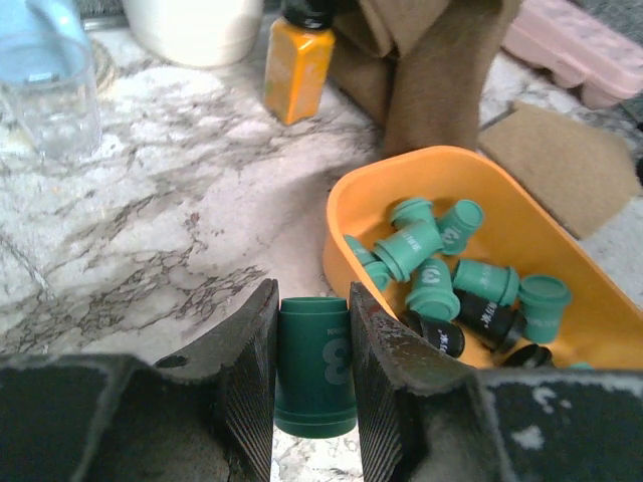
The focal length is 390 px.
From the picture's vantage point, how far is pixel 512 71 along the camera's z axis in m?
0.535

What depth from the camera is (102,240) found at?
0.272 m

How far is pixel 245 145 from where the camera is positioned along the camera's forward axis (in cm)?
35.1

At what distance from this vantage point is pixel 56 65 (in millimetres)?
297

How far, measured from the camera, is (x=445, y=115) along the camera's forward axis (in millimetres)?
321

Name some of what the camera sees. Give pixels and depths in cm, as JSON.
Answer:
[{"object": "orange storage basket", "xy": [522, 237], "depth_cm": 30.4}, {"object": "marble table", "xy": [181, 231], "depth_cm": 29.0}]

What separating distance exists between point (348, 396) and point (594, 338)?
0.242 metres

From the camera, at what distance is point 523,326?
268mm

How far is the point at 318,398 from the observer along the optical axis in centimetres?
12.5

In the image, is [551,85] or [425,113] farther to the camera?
[551,85]

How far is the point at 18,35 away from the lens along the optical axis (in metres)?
0.284

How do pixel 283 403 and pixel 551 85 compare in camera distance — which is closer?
pixel 283 403

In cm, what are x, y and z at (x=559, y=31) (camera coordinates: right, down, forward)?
(30.4, -26.9, 49.7)

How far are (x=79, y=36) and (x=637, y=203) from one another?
0.558 metres

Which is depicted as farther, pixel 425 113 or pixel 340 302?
pixel 425 113

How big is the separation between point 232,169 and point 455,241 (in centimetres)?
19.3

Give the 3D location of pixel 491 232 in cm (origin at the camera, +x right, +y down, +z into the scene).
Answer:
(14.1, -0.8, 32.5)

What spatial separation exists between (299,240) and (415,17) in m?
0.191
